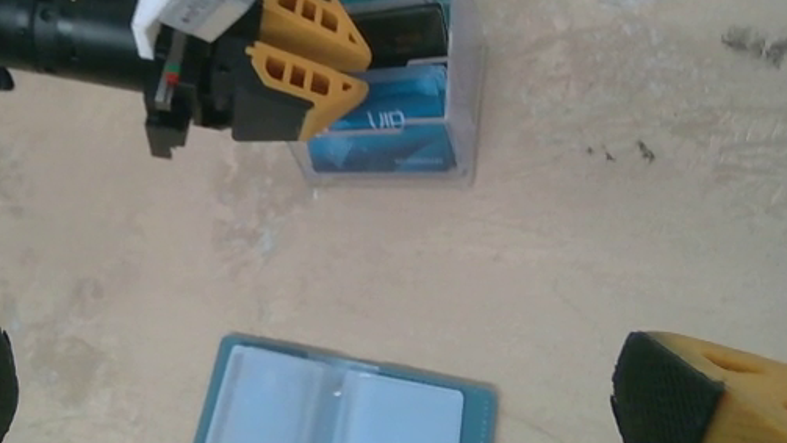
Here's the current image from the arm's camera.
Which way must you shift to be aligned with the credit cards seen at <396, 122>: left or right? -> Right
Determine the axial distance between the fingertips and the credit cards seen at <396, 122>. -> 23.7 centimeters
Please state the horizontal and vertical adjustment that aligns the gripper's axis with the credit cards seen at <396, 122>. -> Right by 4.6 centimeters, then down by 7.3 centimeters
